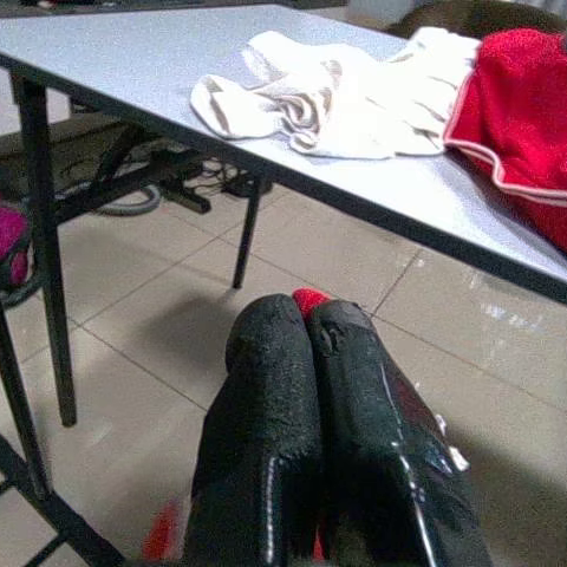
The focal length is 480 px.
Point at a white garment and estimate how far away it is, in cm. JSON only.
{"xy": [343, 103], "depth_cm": 37.6}
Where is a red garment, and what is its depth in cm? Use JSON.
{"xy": [548, 121], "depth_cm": 38.6}
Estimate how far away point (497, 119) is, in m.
0.399
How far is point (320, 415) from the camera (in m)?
0.066
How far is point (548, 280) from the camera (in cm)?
29.5
